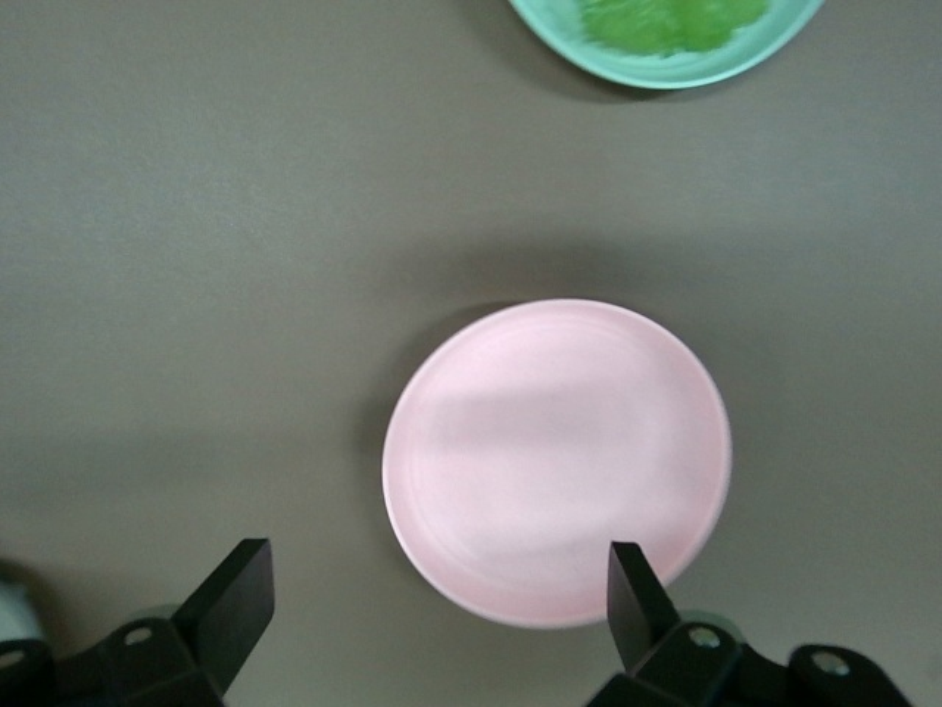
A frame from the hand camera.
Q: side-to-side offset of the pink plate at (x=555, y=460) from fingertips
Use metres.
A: Probably 0.059 m right.
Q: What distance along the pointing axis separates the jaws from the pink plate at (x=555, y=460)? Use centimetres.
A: 18.7 cm or so.
